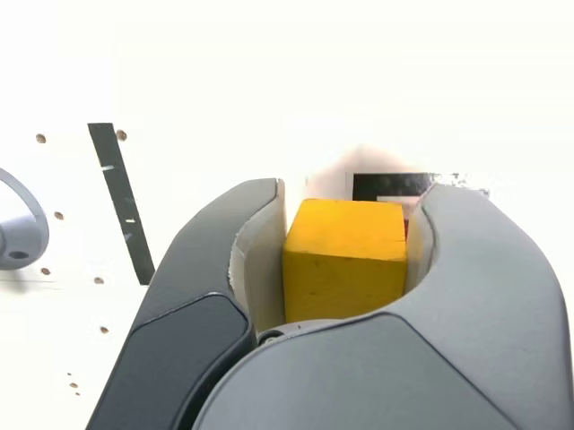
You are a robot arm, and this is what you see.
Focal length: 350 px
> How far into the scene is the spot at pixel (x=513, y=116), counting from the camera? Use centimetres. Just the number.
22.2
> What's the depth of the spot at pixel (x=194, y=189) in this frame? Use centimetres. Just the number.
26.9
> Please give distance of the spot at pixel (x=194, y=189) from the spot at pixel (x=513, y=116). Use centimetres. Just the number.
22.5
